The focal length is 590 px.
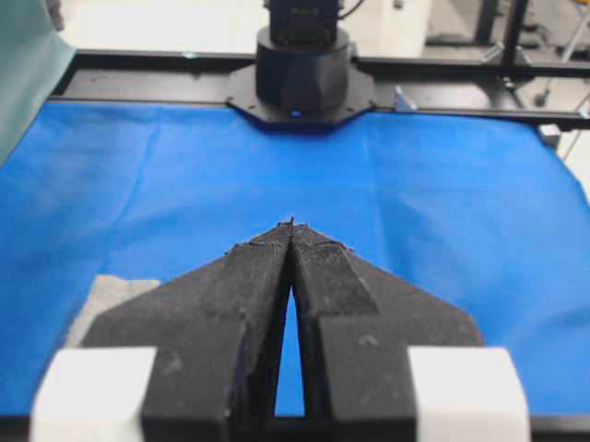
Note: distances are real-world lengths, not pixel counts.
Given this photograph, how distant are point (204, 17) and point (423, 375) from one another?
2.294m

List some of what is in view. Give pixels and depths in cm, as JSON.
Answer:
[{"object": "sponge", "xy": [106, 296], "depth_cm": 46.6}]

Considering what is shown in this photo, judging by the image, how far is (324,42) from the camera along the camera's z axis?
726mm

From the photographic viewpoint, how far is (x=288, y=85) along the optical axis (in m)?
0.730

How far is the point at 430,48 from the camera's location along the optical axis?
111.10 inches

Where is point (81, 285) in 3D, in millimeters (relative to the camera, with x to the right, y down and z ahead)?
(-178, 61, 515)

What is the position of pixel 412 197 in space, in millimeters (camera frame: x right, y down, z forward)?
(136, -21, 623)

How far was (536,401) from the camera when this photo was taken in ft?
1.396

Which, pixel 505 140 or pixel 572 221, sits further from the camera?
pixel 505 140

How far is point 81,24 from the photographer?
2121mm

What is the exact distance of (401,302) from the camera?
3.89 inches

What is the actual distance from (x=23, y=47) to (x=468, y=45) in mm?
2523

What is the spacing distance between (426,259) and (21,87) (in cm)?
53.4

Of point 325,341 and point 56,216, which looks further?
point 56,216

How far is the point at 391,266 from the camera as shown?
0.539 m

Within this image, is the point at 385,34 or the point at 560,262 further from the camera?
the point at 385,34

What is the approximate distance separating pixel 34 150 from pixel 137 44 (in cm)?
139.1

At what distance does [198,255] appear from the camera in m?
0.548
